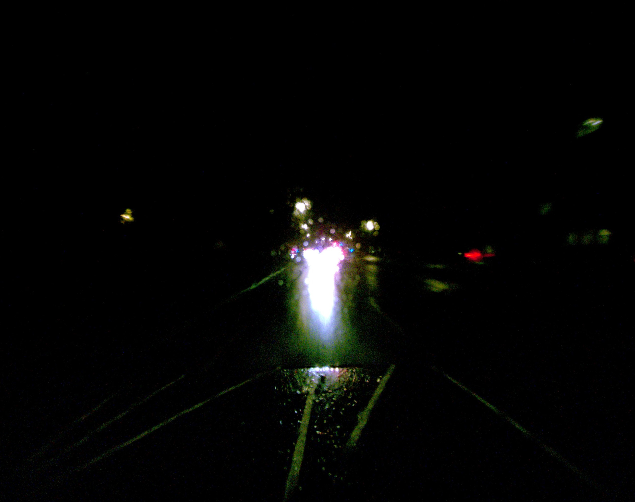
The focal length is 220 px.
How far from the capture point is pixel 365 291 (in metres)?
9.07

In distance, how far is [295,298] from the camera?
8080 mm

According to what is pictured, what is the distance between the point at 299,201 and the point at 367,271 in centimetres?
844

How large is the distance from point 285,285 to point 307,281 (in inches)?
69.6

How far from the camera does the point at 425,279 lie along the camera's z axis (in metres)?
11.7

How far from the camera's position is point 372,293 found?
28.5 feet

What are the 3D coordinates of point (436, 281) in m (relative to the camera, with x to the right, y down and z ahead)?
(5.76, 1.35, 10.91)

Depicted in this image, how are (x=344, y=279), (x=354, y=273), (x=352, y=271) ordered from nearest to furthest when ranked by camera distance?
(x=344, y=279) < (x=354, y=273) < (x=352, y=271)

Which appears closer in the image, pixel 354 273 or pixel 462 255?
pixel 354 273

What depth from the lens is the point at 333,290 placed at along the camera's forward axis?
30.9 feet

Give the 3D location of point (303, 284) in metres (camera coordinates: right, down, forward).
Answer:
(-0.80, 1.61, 11.46)

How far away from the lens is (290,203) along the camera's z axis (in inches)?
762

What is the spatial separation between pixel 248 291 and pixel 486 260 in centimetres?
1645

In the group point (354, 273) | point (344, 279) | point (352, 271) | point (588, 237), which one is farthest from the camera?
point (588, 237)

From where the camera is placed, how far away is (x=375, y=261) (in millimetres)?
25161

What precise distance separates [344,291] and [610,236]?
29.7 m

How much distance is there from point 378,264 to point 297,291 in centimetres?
1361

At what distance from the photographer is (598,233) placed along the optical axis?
74.1ft

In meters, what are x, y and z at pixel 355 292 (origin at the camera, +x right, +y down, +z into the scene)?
(1.48, 1.54, 8.95)

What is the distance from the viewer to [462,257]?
18188mm

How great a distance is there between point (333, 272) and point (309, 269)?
133 inches

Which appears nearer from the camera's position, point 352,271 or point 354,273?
point 354,273
